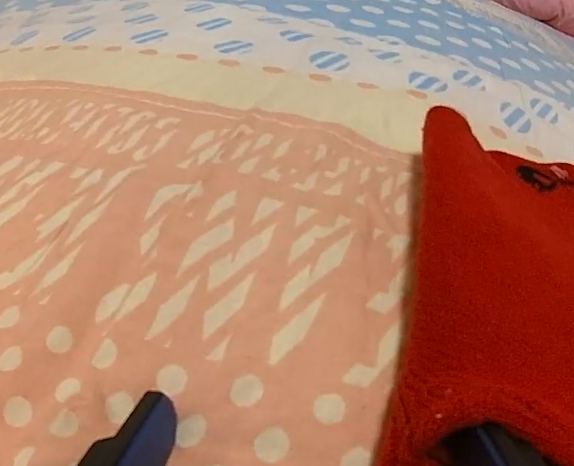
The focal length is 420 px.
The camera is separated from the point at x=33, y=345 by 116 mm.
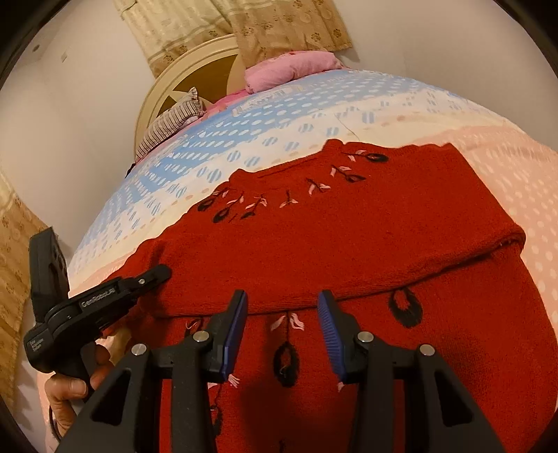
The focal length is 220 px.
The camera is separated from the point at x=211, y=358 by 62 mm.
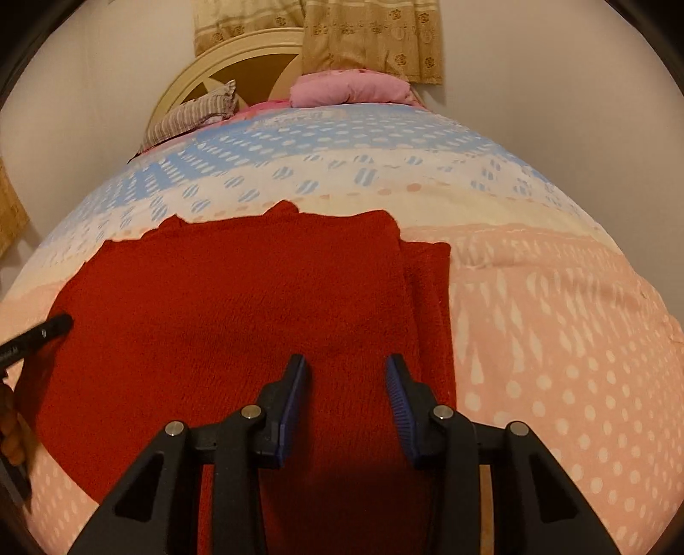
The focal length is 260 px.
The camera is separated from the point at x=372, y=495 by 78 mm.
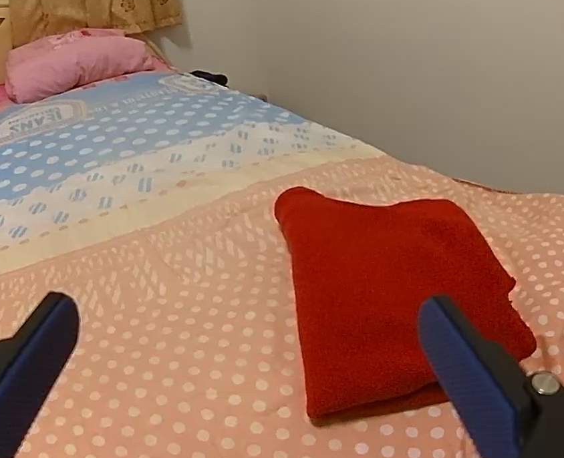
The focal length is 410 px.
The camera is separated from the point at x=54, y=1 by 1372 mm.
